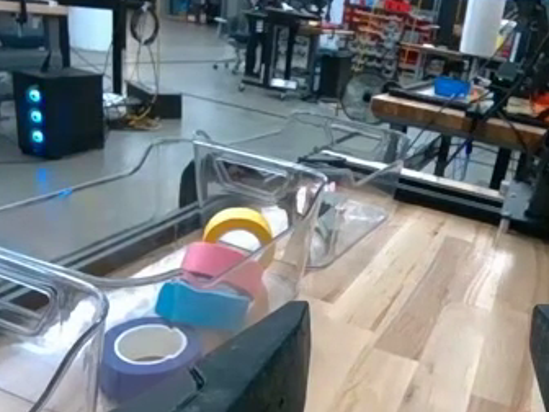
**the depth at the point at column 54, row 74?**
Roughly 3.666 meters from the viewpoint.

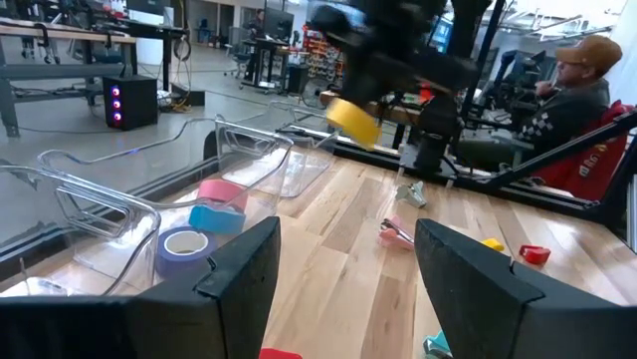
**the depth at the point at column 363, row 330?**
Roughly 0.304 meters from the viewpoint.

